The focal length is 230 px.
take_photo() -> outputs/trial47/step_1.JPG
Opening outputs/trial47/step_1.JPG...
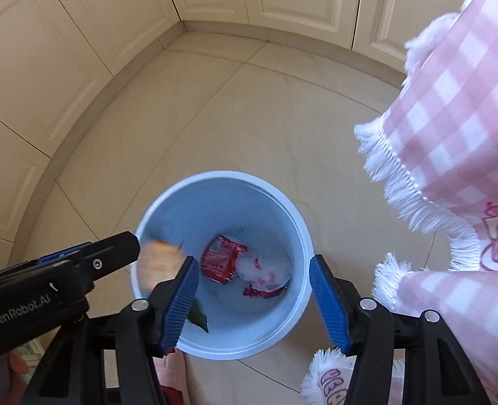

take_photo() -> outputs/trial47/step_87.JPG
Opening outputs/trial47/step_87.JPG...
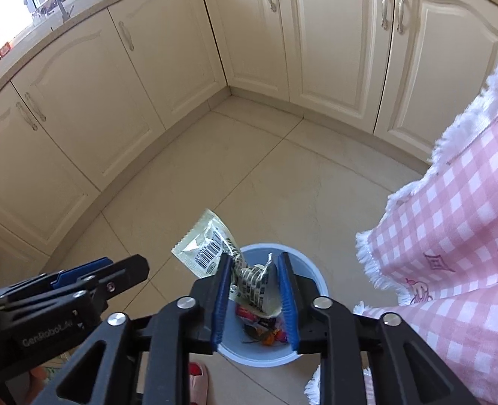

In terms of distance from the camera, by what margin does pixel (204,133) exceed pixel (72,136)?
approximately 41.7 centimeters
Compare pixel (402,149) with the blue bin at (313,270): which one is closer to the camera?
the blue bin at (313,270)
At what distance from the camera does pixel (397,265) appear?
approximately 19.6 centimeters
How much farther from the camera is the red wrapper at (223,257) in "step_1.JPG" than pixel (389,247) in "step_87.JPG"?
27.2 centimeters
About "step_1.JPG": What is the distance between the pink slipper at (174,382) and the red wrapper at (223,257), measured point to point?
approximately 34.4 centimeters
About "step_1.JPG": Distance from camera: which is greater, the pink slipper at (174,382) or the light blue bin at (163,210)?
the pink slipper
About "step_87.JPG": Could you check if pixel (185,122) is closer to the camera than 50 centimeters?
no
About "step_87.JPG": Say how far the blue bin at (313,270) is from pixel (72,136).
approximately 92.4 centimeters
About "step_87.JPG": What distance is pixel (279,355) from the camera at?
approximately 38.1 centimeters
